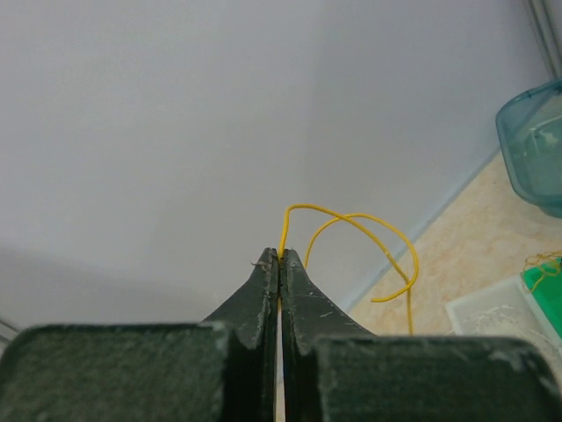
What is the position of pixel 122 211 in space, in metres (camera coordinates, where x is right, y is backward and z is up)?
(-0.270, -0.644, -0.001)

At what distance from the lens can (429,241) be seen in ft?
2.742

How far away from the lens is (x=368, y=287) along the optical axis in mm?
857

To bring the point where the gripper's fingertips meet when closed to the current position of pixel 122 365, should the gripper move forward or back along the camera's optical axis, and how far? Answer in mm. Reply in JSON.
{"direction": "back", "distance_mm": 113}

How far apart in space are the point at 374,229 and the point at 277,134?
318 mm

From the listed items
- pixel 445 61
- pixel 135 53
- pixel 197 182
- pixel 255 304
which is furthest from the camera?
pixel 445 61

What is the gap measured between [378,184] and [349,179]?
75mm

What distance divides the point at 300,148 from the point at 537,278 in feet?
1.464

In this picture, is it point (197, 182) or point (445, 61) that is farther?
point (445, 61)

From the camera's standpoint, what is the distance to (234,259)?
0.746m

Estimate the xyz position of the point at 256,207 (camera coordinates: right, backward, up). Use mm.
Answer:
(-47, -735, 8)

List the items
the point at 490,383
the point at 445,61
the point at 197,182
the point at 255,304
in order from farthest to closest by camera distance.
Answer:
the point at 445,61 > the point at 197,182 > the point at 255,304 > the point at 490,383

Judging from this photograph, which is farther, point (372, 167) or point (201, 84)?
point (372, 167)

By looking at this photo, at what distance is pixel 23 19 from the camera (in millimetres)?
523

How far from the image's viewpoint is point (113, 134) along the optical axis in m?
0.607

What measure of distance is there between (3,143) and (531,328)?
83.8cm

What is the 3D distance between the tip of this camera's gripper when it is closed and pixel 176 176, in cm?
55.1

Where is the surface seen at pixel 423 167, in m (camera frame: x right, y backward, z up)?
(0.323, -0.857, 0.099)

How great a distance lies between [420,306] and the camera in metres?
0.739

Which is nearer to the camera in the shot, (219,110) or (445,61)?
(219,110)

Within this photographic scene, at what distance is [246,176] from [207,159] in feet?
0.259

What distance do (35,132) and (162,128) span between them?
7.26 inches

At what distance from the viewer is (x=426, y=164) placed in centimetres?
85.9

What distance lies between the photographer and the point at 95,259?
0.648m

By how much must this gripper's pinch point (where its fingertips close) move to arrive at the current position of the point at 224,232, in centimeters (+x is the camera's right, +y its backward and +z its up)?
(-10.8, -57.4, -2.2)

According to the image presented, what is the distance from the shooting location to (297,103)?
0.709 m

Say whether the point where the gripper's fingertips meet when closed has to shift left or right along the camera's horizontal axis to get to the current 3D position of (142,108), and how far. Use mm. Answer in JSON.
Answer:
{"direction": "left", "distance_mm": 225}
